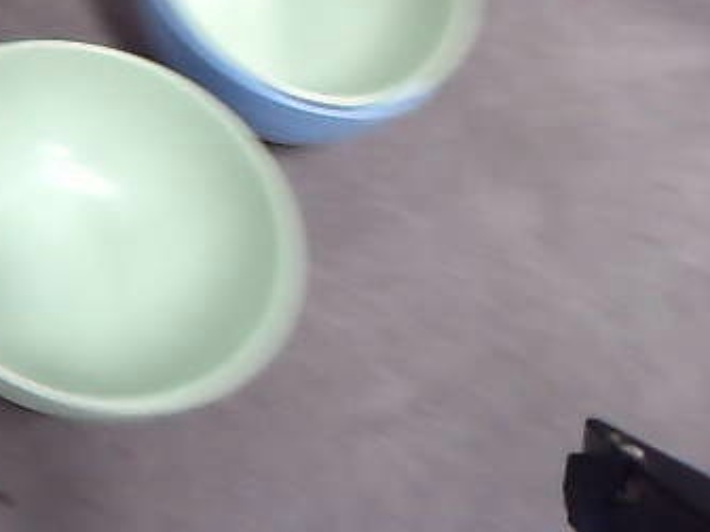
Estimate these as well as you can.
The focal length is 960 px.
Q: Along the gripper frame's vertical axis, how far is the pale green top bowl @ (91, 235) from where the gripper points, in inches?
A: 1.8 down
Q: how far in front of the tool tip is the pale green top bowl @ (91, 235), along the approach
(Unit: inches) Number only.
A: 9.1
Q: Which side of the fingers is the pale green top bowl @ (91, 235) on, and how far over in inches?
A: 2.4 left
